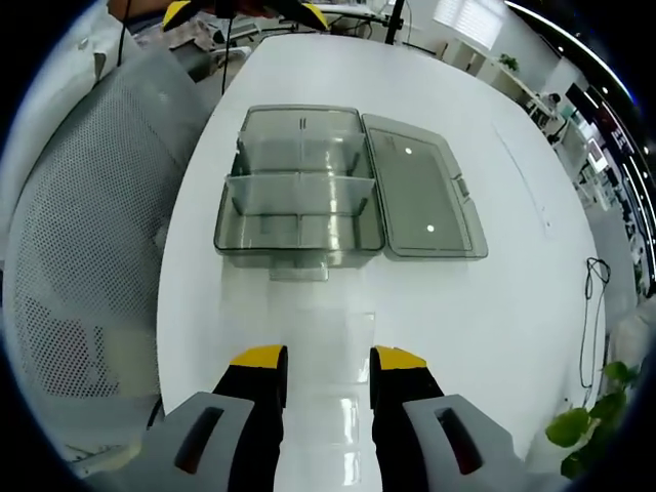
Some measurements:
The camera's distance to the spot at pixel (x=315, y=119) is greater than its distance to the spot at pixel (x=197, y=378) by 2.6 inches.
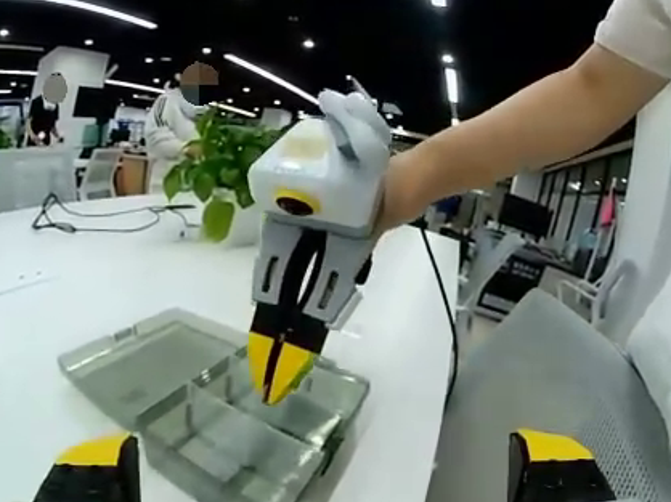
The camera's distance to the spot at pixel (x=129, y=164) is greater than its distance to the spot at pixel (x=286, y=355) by 135.6 inches.
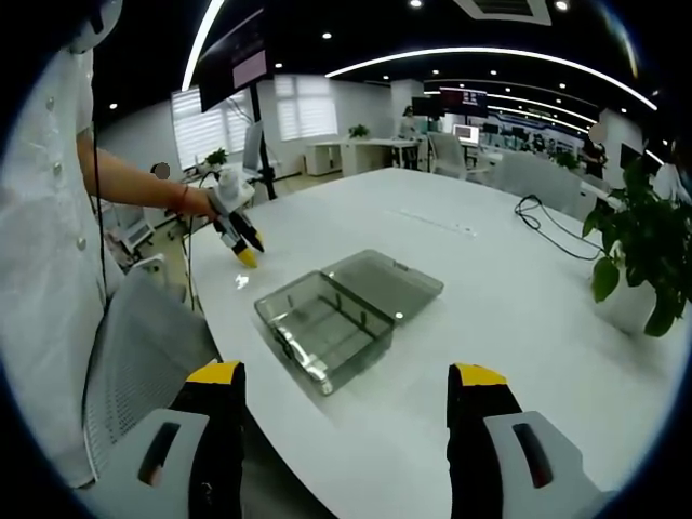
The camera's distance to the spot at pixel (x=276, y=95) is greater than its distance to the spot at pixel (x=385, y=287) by 139.7 inches.
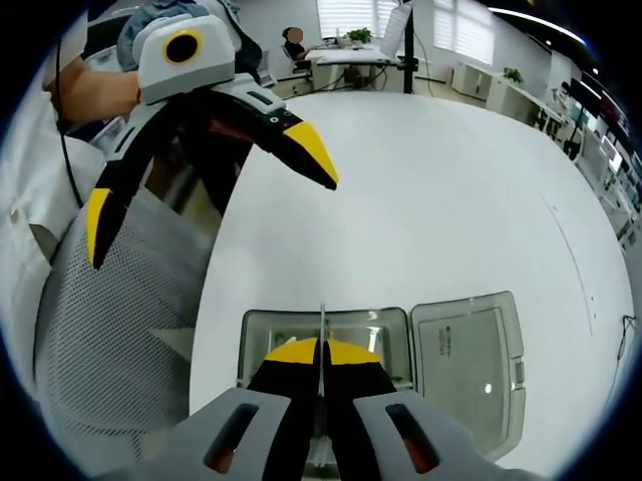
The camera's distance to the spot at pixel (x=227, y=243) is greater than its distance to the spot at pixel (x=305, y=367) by 6.3 inches.
